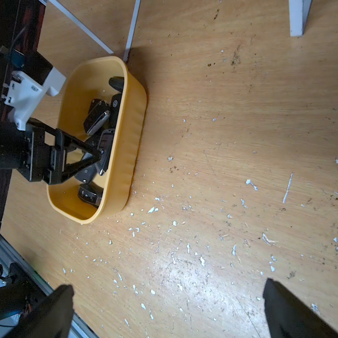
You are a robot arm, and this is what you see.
Input: Is the gripper's aim off the storage box located at (126, 140) by no more than 2.4 centimetres? Answer in JSON.
Output: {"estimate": false}
Input: Distance the end effector must still advance to draw even with the storage box located at (126, 140), in centimeters? Answer in JSON.
Output: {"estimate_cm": 23.9}
